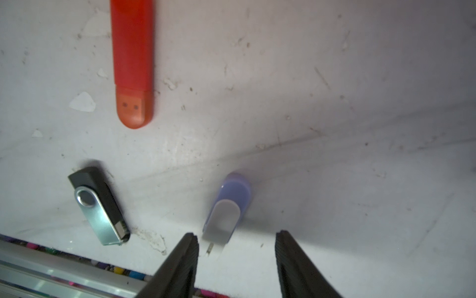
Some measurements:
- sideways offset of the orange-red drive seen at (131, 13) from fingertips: left 1.9 inches
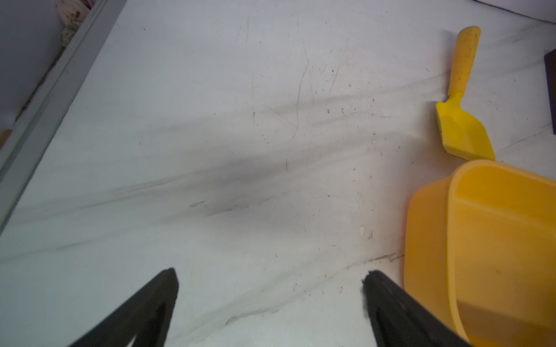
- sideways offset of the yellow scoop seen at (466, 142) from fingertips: right 9.7 inches
